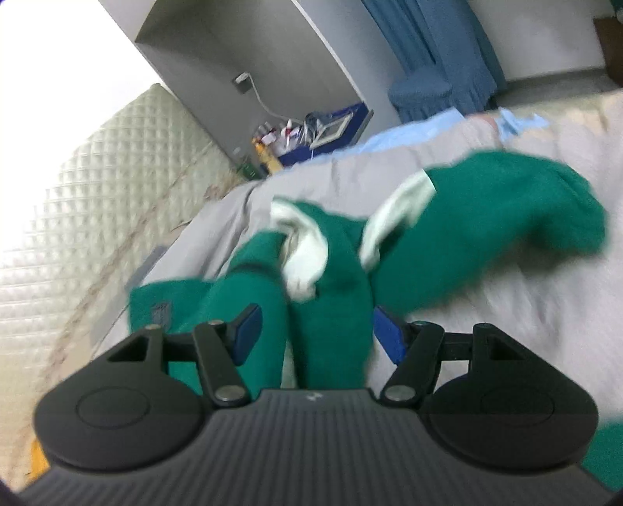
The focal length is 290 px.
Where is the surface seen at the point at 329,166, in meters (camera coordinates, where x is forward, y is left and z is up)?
(0.572, -0.031, 0.158)

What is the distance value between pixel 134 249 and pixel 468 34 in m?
1.708

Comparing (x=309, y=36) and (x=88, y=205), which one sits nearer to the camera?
(x=88, y=205)

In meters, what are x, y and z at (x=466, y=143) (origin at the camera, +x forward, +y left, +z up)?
(0.344, -0.210, 0.140)

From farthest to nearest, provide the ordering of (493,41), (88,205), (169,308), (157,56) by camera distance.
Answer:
1. (493,41)
2. (157,56)
3. (88,205)
4. (169,308)

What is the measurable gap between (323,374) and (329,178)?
398 millimetres

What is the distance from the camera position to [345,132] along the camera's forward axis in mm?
1011

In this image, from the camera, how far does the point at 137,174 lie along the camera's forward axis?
84.8 centimetres

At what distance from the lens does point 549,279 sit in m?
0.186

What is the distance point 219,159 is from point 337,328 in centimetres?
103.8

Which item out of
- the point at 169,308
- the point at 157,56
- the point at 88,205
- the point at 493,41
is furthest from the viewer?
the point at 493,41

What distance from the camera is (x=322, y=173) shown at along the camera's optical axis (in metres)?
0.575

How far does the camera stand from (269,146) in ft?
4.006

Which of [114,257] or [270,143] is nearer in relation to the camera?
[114,257]

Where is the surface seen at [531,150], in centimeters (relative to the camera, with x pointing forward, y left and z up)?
(28.2, -28.2, 12.1)

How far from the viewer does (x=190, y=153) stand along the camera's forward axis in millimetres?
1016

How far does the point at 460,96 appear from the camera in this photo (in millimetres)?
1044

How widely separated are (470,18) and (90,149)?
205.6 centimetres

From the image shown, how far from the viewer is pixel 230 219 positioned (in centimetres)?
64.5

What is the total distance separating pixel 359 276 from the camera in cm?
28.0

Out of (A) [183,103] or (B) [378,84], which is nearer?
(A) [183,103]

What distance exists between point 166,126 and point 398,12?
1.602m

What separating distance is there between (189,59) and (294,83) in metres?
0.518
